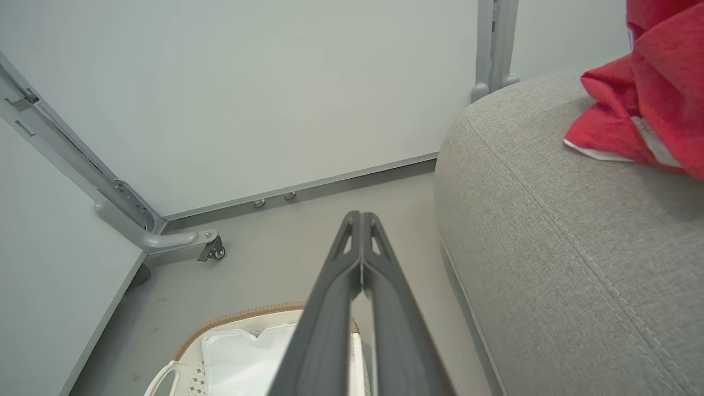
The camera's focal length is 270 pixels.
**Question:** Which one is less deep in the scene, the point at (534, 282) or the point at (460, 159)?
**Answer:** The point at (534, 282)

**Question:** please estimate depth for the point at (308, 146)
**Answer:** Approx. 69.0 cm

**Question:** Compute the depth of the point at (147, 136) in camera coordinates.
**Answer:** Approx. 64.5 cm

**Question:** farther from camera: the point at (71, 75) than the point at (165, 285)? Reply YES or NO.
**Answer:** NO

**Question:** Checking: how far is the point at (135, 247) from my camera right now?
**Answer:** Approx. 69.0 cm

